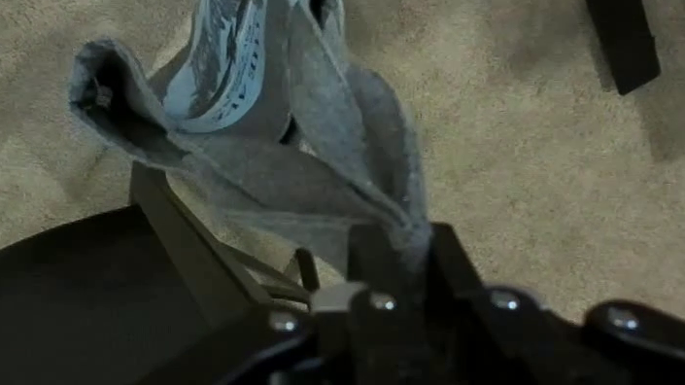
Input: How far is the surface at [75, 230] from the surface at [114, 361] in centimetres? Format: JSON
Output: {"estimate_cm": 14.2}
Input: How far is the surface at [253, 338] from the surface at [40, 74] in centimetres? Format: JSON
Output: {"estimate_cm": 107.2}
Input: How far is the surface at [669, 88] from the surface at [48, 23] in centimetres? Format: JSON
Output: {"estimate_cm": 109.5}
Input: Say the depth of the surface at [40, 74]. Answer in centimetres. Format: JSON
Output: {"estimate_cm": 106.4}
